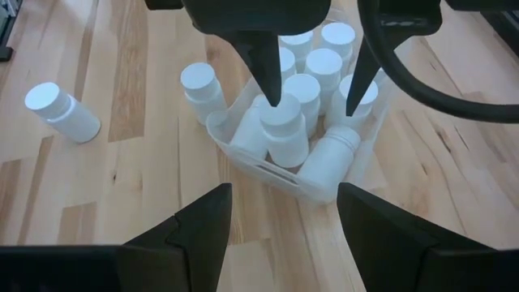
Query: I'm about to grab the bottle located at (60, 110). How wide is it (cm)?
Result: 3.9 centimeters
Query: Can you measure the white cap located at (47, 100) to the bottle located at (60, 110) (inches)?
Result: 0.6 inches
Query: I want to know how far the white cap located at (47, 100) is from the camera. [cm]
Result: 26.9 centimeters
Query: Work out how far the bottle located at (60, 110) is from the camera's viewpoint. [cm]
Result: 28.0 centimeters
